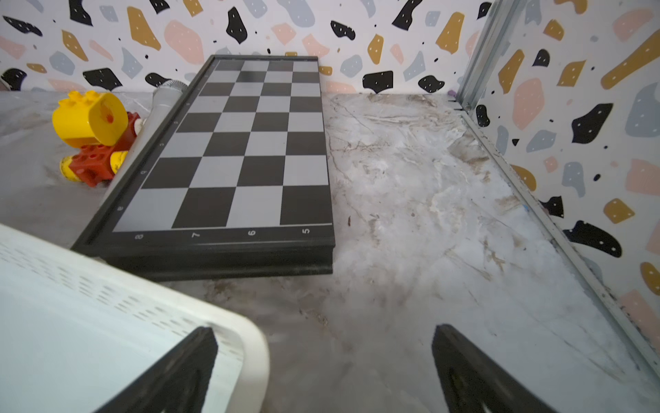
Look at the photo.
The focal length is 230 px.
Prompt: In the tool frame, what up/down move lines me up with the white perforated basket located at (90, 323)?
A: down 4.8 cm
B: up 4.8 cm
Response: A

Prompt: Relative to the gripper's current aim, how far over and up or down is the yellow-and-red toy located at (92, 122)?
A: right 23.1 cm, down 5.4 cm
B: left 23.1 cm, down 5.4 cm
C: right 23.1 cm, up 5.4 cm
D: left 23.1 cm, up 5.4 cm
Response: D

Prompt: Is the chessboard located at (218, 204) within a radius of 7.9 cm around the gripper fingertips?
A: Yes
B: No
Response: B

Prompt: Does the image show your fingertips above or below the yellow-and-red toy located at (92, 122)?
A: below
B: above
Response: A

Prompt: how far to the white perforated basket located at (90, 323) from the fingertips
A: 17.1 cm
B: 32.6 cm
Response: A

